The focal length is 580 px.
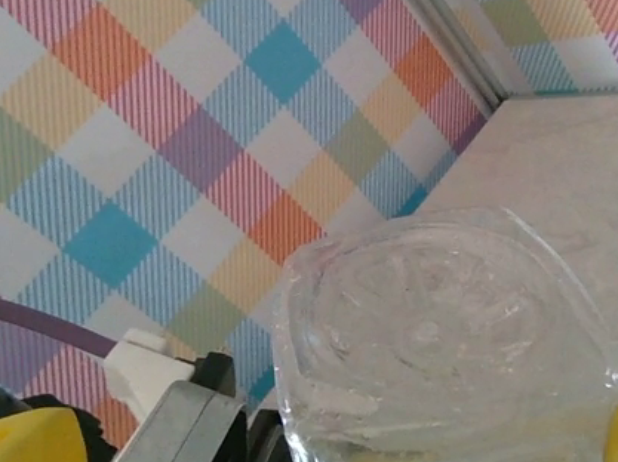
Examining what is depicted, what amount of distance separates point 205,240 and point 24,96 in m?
0.290

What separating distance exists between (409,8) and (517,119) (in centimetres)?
24.5

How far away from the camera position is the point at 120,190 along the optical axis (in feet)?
2.528

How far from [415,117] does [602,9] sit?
1.069 ft

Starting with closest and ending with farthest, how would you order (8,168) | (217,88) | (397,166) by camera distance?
(8,168)
(217,88)
(397,166)

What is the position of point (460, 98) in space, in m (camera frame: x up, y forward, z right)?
(0.227, 0.980, 0.259)

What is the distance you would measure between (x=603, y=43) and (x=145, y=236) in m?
0.661

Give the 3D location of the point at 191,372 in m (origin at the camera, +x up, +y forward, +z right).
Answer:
(-0.044, 0.182, -0.036)

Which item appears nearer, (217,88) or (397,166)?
(217,88)

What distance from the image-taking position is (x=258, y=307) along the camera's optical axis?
0.884m

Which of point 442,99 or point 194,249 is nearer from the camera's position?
point 194,249

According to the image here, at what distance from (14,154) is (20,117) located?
0.148ft

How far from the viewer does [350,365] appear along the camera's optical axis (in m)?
0.099

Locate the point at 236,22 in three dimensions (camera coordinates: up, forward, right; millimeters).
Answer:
(286, 797, -99)

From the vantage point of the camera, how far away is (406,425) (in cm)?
9.0

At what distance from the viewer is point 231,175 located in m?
0.831

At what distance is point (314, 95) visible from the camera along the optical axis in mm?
865

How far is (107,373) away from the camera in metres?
0.195

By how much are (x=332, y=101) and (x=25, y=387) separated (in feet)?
1.884

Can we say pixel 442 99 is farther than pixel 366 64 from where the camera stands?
Yes

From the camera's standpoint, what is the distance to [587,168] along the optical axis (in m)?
0.700

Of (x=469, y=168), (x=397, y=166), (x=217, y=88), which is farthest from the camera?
(x=397, y=166)

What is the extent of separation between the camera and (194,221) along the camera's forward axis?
0.819 m
